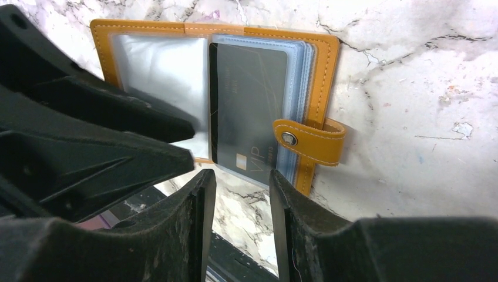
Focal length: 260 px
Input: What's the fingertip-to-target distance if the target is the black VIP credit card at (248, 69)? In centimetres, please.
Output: 6.1 centimetres
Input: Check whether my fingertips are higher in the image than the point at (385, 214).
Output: yes
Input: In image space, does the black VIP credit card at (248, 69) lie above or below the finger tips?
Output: above
